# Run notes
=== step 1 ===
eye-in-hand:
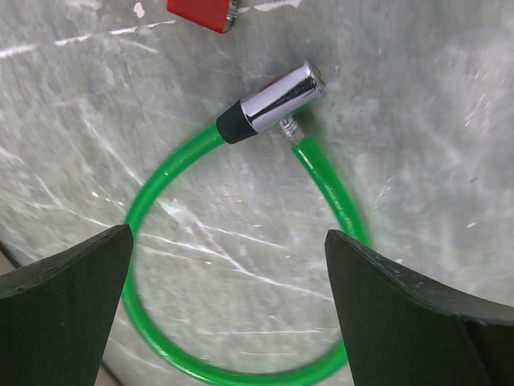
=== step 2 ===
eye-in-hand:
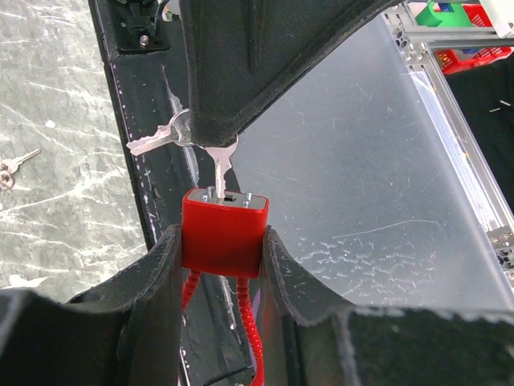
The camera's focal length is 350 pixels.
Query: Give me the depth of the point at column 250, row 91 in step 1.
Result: 192 millimeters.
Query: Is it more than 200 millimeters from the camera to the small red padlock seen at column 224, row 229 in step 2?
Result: No.
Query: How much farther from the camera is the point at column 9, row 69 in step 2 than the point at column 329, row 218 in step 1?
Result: 178 millimeters.
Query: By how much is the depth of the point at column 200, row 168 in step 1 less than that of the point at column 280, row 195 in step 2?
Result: 240 millimeters.
